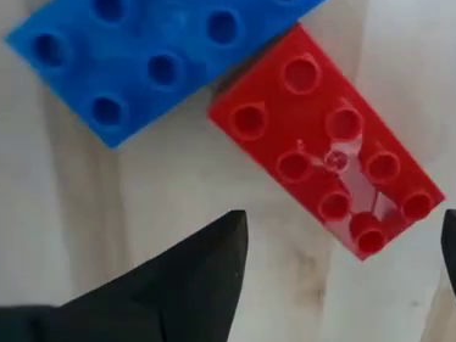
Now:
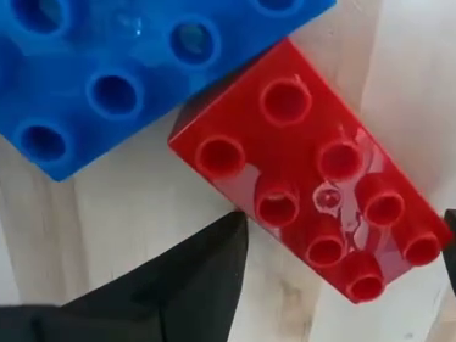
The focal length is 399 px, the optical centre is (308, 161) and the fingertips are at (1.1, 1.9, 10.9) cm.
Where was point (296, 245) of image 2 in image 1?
[310, 200]
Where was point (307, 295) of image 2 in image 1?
[320, 263]
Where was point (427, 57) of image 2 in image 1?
[408, 43]
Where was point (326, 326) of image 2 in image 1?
[337, 292]
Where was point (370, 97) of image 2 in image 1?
[364, 78]
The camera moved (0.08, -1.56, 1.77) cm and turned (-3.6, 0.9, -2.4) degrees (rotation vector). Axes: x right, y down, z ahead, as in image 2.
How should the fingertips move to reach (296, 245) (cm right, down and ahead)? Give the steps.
Same point in image 1: (310, 200)
Lens distortion: small
Corrected for the turn = (310, 200) rotated by (3.6, -0.9, 2.4) degrees = (303, 175)
Shift in y = 175 - 245 = -70 px
Pixels from centre = 175 - 161 = 14 px
Depth = (focal length * move down - pixels from centre * move ahead) / shift = (399 * (-1.56) - 14 * 1.77) / (-70) = (-622.44 - 24.78) / (-70) = -647.22 / (-70) = 9.2 cm
Right of the camera = (x - centre x) * depth / focal length = (296 - 308) * 9.2 / 399 = -0.3 cm
Down from the camera = (y - centre y) * depth / focal length = (245 - 161) * 9.2 / 399 = 1.9 cm
From the fingertips = (right, down, depth) - fingertips = (-0.3, 1.9, 9.2) - (1.1, 1.9, 10.9) = (-1.4, 0.0, -1.7) cm
Between the fingers? yes
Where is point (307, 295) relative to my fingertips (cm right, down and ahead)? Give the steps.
Same point in image 1: (320, 263)
Lens distortion: small
Corrected for the turn = (320, 263) rotated by (3.6, -0.9, 2.4) degrees = (310, 237)
Shift in y = 237 - 295 = -58 px
Pixels from centre = 237 - 161 = 76 px
Depth = (focal length * move down - pixels from centre * move ahead) / shift = (399 * (-1.56) - 76 * 1.77) / (-58) = (-622.44 - 134.52) / (-58) = -756.96 / (-58) = 13.1 cm
Right of the camera = (x - centre x) * depth / focal length = (307 - 308) * 13.1 / 399 = 0.0 cm
Down from the camera = (y - centre y) * depth / focal length = (295 - 161) * 13.1 / 399 = 4.4 cm
From the fingertips = (right, down, depth) - fingertips = (0.0, 4.4, 13.1) - (1.1, 1.9, 10.9) = (-1.1, 2.5, 2.2) cm
Between the fingers? no
